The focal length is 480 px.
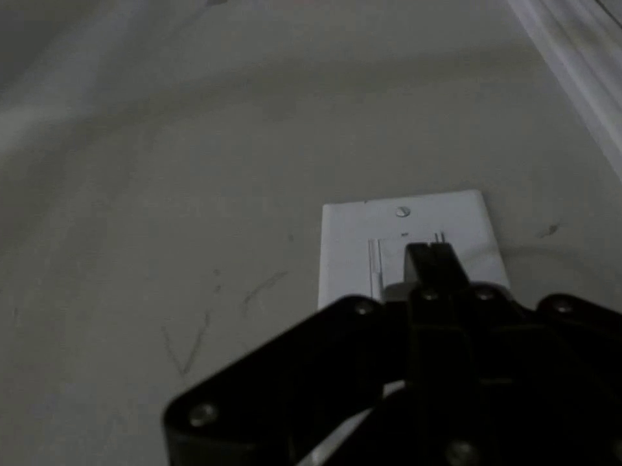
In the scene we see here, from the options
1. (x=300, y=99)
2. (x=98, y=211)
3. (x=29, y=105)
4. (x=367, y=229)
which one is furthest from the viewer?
(x=29, y=105)

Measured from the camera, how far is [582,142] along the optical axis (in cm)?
24.1

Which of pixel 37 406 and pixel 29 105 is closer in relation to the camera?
pixel 37 406

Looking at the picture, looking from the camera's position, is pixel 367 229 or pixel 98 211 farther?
pixel 98 211

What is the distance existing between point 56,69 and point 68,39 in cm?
6.2

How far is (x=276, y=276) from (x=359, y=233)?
4.2cm

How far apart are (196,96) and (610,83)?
26.9 centimetres

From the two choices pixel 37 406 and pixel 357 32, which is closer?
pixel 37 406

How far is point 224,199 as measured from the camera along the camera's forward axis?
10.23 inches

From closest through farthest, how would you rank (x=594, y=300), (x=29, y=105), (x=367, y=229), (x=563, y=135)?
(x=594, y=300) → (x=367, y=229) → (x=563, y=135) → (x=29, y=105)

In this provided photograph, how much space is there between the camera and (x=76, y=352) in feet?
0.68

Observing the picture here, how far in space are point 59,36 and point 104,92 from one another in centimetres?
15.1

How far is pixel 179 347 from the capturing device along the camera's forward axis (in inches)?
7.83

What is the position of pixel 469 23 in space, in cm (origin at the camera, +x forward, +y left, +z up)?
(36.1, -12.3, 16.3)

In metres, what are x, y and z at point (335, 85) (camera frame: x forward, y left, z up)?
(0.327, -0.017, 0.101)

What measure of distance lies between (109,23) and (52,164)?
229 mm

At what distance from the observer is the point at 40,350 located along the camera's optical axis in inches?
8.34

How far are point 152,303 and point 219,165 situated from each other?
0.321ft

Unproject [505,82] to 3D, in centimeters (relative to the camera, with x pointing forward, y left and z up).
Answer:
(29.4, -12.4, 9.6)

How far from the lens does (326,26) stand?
399 mm

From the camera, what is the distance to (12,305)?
234 mm

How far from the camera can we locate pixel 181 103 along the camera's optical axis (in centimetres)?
34.4

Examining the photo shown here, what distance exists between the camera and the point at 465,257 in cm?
19.9
